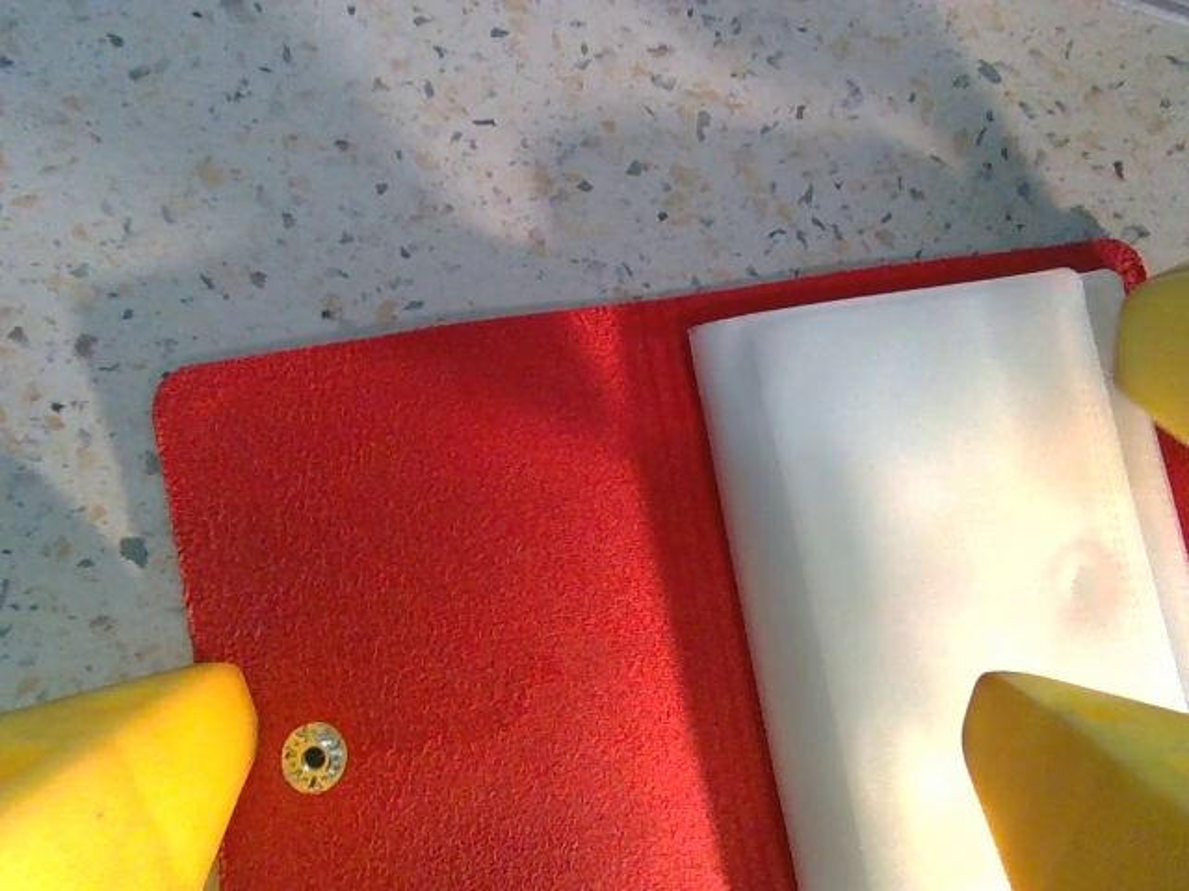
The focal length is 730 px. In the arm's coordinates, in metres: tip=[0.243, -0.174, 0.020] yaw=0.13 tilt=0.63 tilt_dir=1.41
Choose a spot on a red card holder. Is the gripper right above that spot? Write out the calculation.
Red card holder: pixel (446, 559)
Where the gripper would land: (591, 694)
Gap right in the picture ≈ -0.021 m
Gap up in the picture ≈ 0.019 m
Picture right, in the arm's axes = (cos(yaw), sin(yaw)) = (cos(0.13), sin(0.13)) = (0.992, 0.130)
Picture up, in the arm's axes = (-sin(yaw), cos(yaw)) = (-0.130, 0.992)
Move = gap right × picture right + gap up × picture up = -0.021 × (0.992, 0.130) + 0.019 × (-0.130, 0.992) = (-0.023, 0.016) m
Goal = tip + move = (0.243, -0.174) + (-0.023, 0.016) = (0.220, -0.158) m
Length of the move = √((-0.023)² + 0.016²) = 0.028 m
Lined up (within 0.02 m)? 0.028 ≥ 0.02, so no
